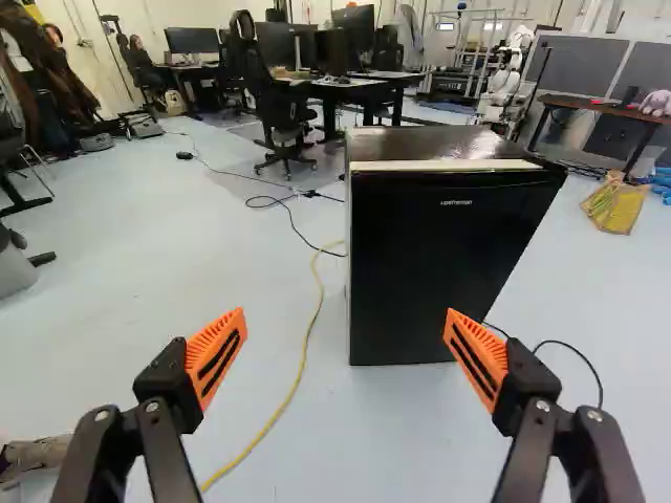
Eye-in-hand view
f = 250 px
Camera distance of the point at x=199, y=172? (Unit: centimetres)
259 centimeters
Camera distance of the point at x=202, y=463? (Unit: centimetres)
76 centimeters
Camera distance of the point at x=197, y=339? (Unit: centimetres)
14 centimeters
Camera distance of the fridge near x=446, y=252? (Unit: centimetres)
63 centimeters
